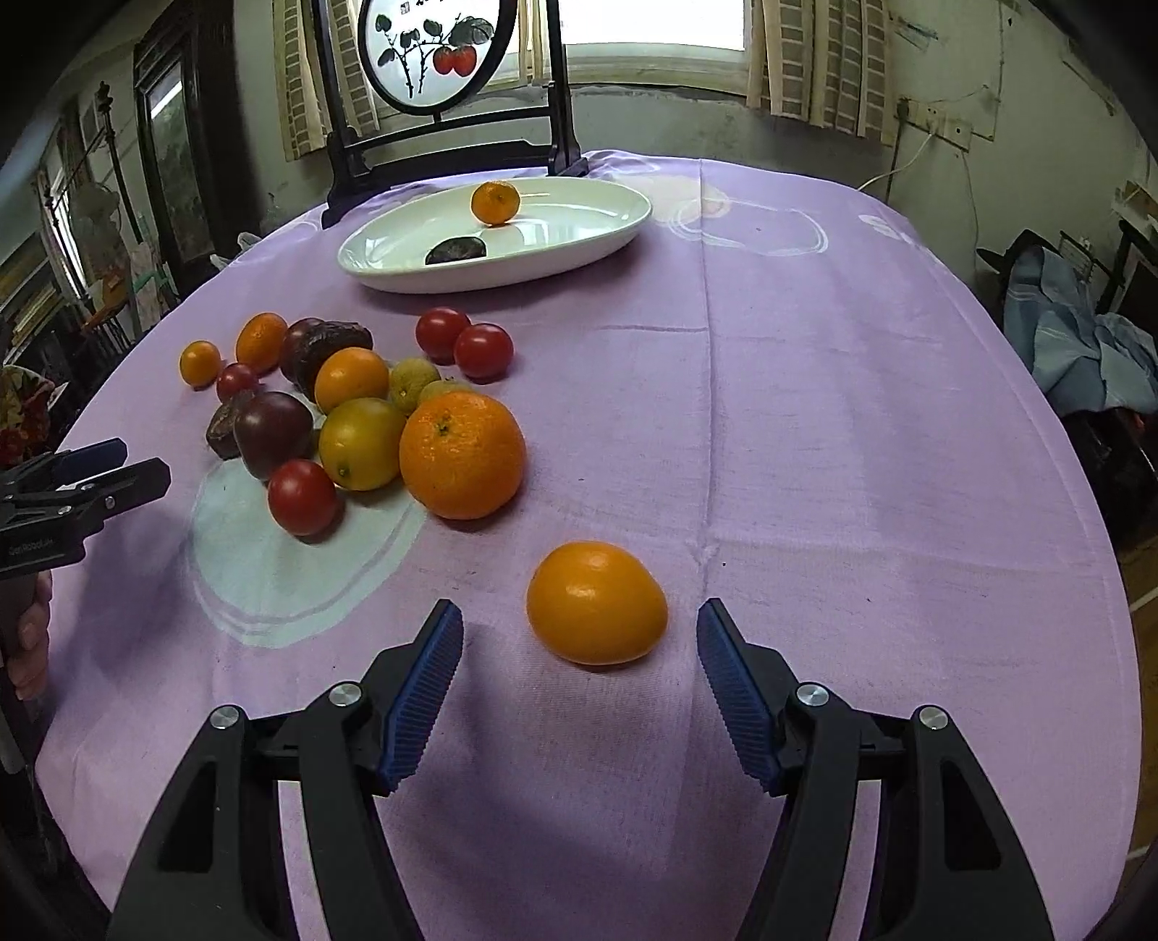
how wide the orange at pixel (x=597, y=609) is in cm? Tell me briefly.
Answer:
Around 3.8 centimetres across.
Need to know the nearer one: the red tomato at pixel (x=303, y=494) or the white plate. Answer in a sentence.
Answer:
The red tomato is closer to the camera.
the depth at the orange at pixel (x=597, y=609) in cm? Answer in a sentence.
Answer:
The orange at pixel (x=597, y=609) sits about 10.8 centimetres away.
